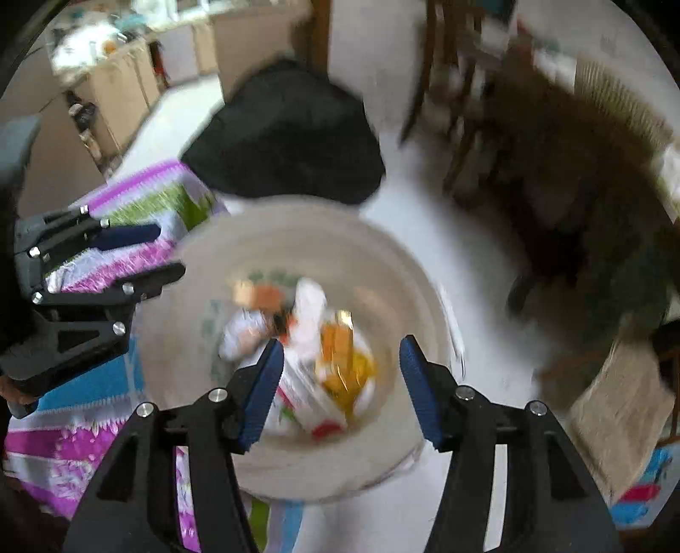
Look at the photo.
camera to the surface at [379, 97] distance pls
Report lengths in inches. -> The depth is 46.2 in.
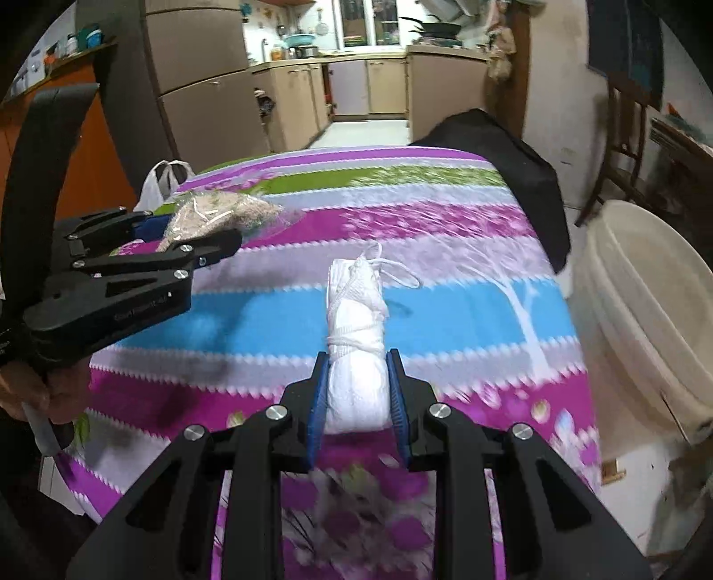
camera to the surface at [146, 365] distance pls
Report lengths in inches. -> The depth is 6.7 in.
